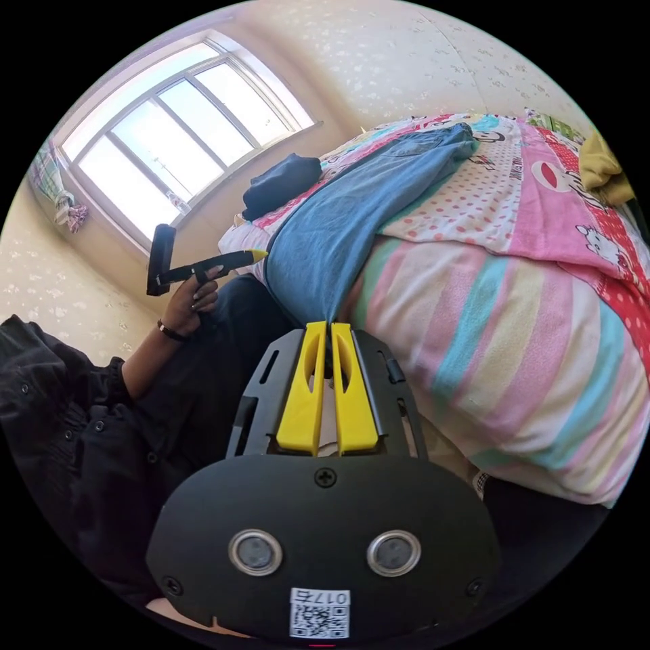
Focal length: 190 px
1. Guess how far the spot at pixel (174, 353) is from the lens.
Somewhere near 288 mm.
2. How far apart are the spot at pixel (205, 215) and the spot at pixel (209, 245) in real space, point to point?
It comes to 240 mm.
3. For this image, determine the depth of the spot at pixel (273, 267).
309 mm from the camera.
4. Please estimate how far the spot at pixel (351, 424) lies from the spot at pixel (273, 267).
Straight line: 300 mm.
